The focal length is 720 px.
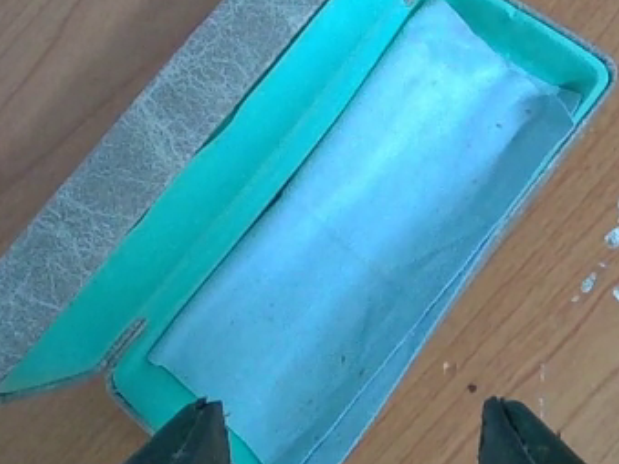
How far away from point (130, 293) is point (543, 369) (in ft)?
0.374

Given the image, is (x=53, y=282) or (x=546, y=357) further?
(x=546, y=357)

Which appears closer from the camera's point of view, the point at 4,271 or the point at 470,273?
the point at 4,271

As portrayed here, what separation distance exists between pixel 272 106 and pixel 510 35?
81mm

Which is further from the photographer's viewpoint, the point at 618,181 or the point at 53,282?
the point at 618,181

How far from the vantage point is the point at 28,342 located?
14.0 cm

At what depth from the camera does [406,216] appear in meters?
0.211

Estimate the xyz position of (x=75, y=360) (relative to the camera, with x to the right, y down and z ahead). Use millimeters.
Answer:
(-58, 32, 182)

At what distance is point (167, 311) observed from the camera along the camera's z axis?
0.677 feet

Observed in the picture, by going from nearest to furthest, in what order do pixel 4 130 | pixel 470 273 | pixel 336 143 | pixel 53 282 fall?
pixel 53 282
pixel 470 273
pixel 336 143
pixel 4 130

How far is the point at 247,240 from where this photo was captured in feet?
0.688

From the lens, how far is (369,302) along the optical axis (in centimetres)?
20.5

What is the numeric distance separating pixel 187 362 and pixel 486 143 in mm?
109

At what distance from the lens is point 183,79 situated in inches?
5.67

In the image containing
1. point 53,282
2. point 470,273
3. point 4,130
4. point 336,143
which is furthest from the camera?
point 4,130

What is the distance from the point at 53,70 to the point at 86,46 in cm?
1.4

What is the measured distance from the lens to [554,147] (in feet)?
0.629

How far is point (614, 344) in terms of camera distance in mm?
197

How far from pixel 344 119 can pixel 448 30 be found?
0.134 ft

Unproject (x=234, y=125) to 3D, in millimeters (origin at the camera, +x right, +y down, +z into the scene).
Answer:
(-16, -24, 158)

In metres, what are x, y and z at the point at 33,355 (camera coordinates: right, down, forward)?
(-0.054, 0.024, 0.145)

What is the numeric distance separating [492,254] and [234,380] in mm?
83

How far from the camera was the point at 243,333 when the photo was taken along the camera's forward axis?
21.1cm
